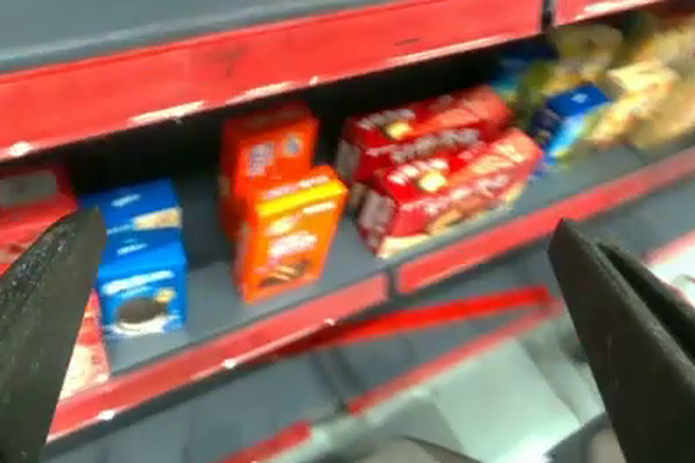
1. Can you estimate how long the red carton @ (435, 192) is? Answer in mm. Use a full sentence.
The length of the red carton @ (435, 192) is about 263 mm.
